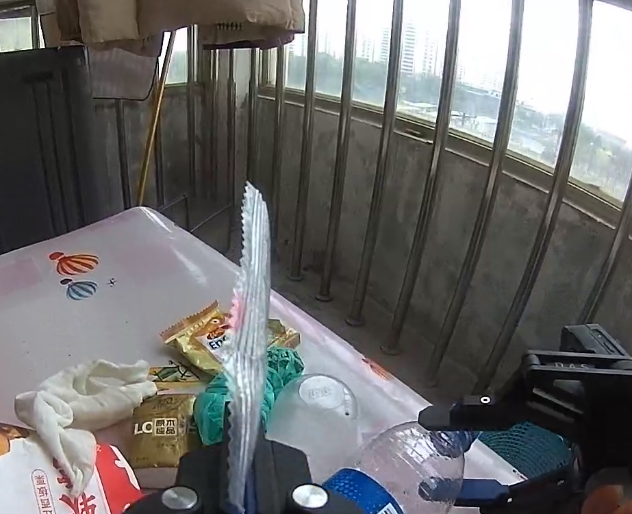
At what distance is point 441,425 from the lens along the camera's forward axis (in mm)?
219

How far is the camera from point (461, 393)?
3.355ft

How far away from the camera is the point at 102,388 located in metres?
0.258

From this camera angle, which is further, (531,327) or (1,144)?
(531,327)

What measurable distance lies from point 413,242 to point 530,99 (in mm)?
444

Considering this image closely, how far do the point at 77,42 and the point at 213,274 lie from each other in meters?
0.720

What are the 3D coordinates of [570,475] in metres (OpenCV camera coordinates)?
(0.167, 0.125, 0.203)

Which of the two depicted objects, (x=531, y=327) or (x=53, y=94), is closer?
(x=53, y=94)

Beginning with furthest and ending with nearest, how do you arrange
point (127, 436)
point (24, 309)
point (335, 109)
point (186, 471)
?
point (335, 109)
point (24, 309)
point (127, 436)
point (186, 471)

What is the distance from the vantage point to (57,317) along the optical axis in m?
0.397

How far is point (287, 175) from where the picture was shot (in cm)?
136.1

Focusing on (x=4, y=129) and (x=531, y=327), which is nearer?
(x=4, y=129)

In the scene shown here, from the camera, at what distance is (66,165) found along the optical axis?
857 millimetres

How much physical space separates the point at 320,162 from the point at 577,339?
1.058 metres

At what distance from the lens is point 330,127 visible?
1168mm

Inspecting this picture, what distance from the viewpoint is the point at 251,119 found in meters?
1.413

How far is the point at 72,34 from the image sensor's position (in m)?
0.733

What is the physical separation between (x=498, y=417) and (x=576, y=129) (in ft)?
2.180

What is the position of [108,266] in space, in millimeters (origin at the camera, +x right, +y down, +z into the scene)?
(-269, 7, 504)

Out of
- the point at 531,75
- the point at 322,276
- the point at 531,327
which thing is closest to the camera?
the point at 531,75

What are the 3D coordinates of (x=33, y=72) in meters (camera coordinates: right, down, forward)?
(-0.587, -0.436, 0.713)

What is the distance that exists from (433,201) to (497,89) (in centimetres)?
30.2

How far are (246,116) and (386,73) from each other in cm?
65.7
